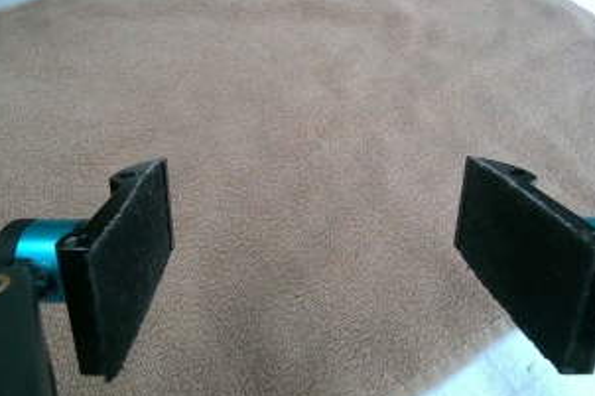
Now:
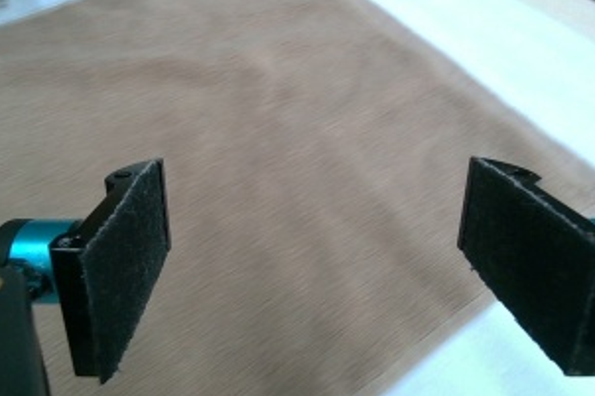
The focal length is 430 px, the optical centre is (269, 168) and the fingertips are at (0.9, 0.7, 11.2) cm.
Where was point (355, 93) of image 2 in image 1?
[503, 39]
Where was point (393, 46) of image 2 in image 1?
[533, 1]
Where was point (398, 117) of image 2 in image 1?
[549, 62]
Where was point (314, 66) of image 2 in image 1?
[457, 14]
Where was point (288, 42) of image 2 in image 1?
out of view
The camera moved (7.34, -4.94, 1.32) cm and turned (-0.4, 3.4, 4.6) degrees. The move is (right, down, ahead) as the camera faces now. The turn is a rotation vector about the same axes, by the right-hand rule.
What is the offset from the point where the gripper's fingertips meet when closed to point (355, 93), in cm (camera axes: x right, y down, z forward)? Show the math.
Same point in image 1: (503, 39)
Lens distortion: small
With the camera's turn undone = (503, 39) rotated by (0.4, -3.4, -4.6) degrees = (461, 23)
Shift in x = 461 - 355 = 106 px
Pixels from centre = 461 - 269 = 192 px
Depth = (focal length * move right - pixels from centre * move ahead) / shift = (430 * 7.34 - 192 * 1.32) / 106 = (3156.2 - 253.44) / 106 = 2902.76 / 106 = 27.4 cm
Right of the camera = (x - centre x) * depth / focal length = (355 - 269) * 27.4 / 430 = 5.5 cm
Down from the camera = (y - centre y) * depth / focal length = (93 - 168) * 27.4 / 430 = -4.8 cm
From the fingertips = (right, down, depth) - fingertips = (5.5, -4.8, 27.4) - (0.9, 0.7, 11.2) = (4.6, -5.5, 16.2) cm
Between the fingers? no
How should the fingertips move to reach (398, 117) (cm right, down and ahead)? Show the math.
Same point in image 1: (549, 62)
Lens distortion: small
With the camera's turn undone = (549, 62) rotated by (0.4, -3.4, -4.6) degrees = (505, 42)
Shift in x = 505 - 398 = 107 px
Pixels from centre = 505 - 269 = 236 px
Depth = (focal length * move right - pixels from centre * move ahead) / shift = (430 * 7.34 - 236 * 1.32) / 107 = (3156.2 - 311.52) / 107 = 2844.68 / 107 = 26.6 cm
Right of the camera = (x - centre x) * depth / focal length = (398 - 269) * 26.6 / 430 = 8.0 cm
Down from the camera = (y - centre y) * depth / focal length = (117 - 168) * 26.6 / 430 = -3.2 cm
From the fingertips = (right, down, depth) - fingertips = (8.0, -3.2, 26.6) - (0.9, 0.7, 11.2) = (7.1, -3.9, 15.4) cm
Between the fingers? no
